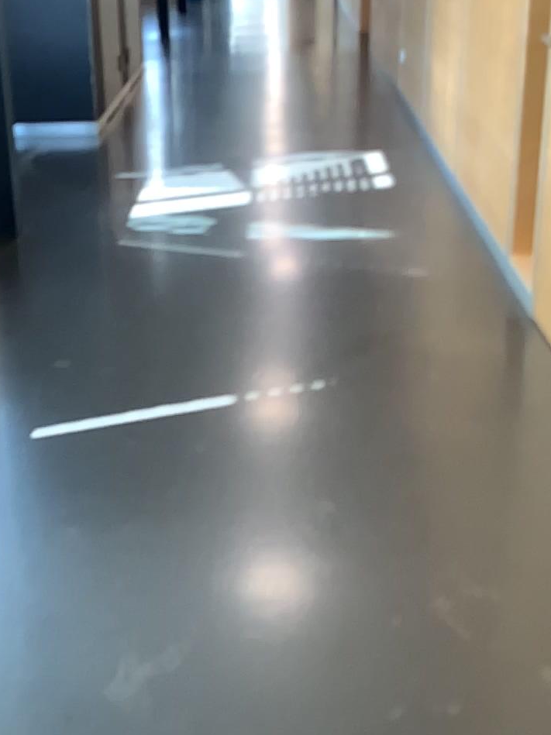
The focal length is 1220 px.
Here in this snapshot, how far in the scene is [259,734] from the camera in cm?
243

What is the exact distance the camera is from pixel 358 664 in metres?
2.66

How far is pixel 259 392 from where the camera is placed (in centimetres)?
410

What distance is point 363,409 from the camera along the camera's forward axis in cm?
396

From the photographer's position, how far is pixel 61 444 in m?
3.73

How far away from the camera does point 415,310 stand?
4837mm

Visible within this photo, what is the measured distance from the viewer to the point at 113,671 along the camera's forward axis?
2623 mm

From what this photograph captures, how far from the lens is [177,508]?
3.34 meters

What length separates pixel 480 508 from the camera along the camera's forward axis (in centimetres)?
334
